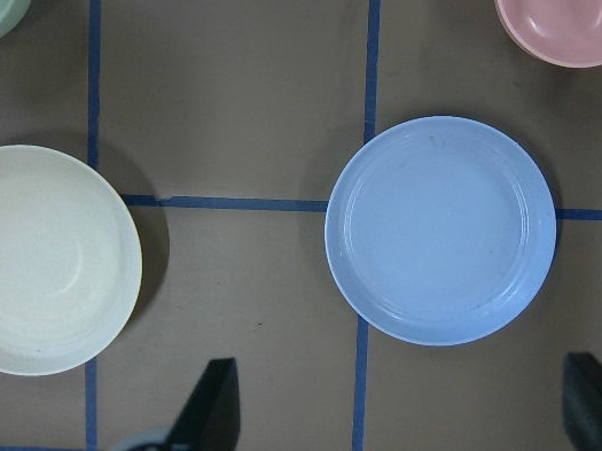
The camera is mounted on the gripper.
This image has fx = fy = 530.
Prompt: Give me the fingertip distance to the blue plate at (440, 227). In inches, please.
Response: 12.8

